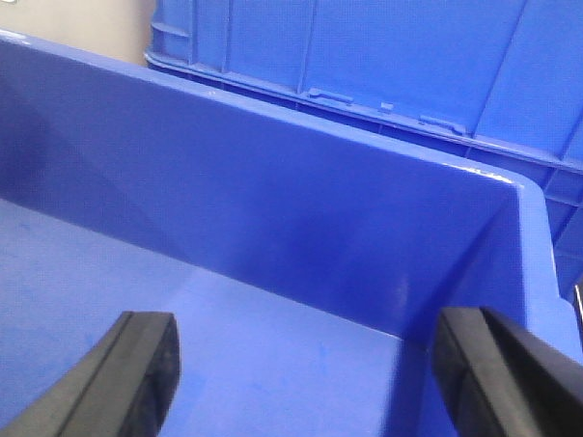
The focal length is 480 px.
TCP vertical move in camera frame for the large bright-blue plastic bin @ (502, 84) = Up.
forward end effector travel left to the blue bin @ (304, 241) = 25 centimetres.
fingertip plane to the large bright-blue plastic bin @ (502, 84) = 25 centimetres.
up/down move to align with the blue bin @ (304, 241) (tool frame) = 9 centimetres down.
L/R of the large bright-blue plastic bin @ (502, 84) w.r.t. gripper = Right.
